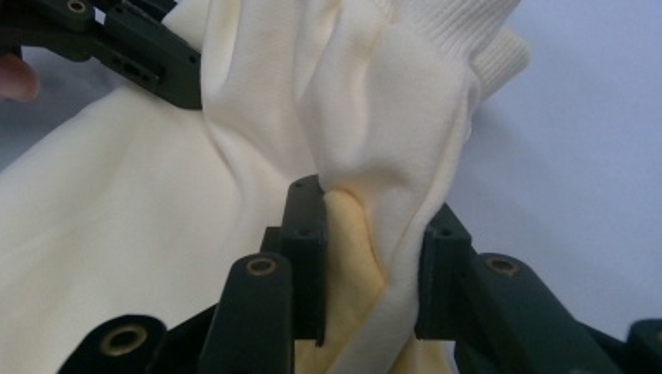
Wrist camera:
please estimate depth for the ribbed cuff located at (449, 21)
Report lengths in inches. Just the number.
2.9
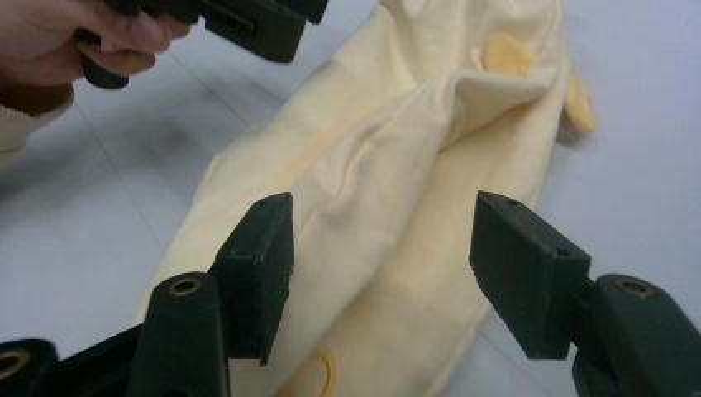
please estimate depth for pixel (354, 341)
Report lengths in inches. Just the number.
6.1
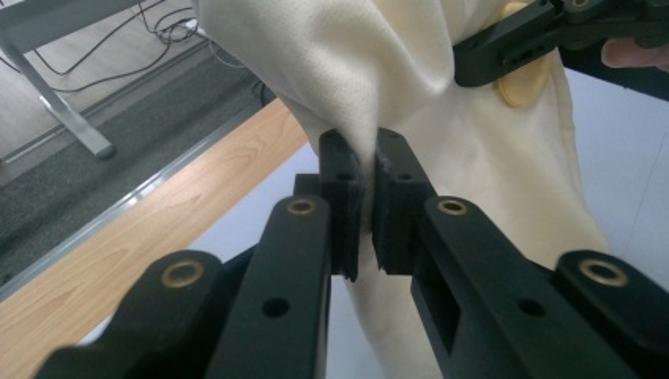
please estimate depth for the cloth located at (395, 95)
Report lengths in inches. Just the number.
4.6
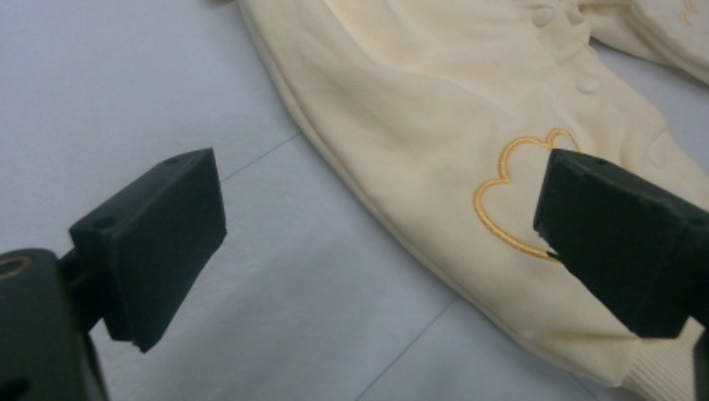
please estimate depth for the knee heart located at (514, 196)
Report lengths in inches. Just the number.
5.2
